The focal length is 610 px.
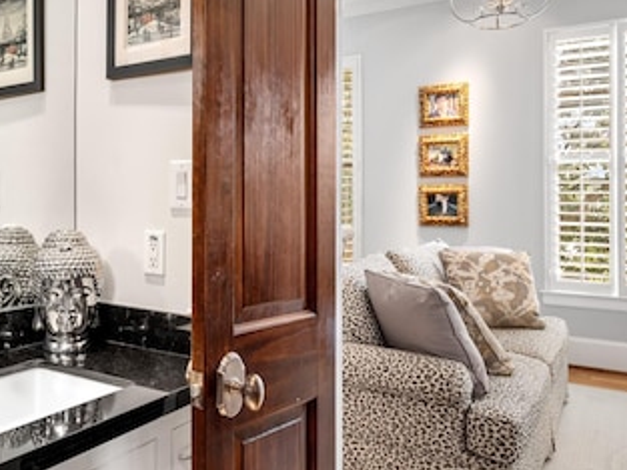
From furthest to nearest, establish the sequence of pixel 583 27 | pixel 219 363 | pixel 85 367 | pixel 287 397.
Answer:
pixel 583 27, pixel 85 367, pixel 287 397, pixel 219 363

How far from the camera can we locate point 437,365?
237 centimetres

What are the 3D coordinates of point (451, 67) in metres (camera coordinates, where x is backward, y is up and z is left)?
(-5.21, 1.40, -1.11)

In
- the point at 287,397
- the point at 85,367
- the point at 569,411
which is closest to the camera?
the point at 287,397

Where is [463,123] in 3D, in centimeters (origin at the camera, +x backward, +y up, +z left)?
(-518, 93, -119)

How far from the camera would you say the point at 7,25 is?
160 cm

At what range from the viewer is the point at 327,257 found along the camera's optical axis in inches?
52.3

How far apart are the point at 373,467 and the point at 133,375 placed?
144 cm

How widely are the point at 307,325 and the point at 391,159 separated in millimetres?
4410

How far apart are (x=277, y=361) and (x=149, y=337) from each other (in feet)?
2.01

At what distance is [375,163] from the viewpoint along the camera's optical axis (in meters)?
5.59

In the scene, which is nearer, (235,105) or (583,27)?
(235,105)

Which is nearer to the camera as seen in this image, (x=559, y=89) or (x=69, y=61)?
(x=69, y=61)

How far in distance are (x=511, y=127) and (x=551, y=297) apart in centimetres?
133

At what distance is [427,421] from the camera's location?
2.38 m

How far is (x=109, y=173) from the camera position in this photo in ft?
5.37

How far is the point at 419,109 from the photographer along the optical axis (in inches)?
211

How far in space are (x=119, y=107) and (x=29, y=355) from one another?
0.70 m

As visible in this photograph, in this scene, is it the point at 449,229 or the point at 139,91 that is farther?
the point at 449,229

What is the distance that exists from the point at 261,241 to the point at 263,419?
0.32m

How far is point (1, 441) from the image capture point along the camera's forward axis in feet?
3.23

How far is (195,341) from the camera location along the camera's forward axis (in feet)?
3.03

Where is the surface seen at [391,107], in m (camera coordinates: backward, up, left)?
(-5.47, 1.14, -0.66)
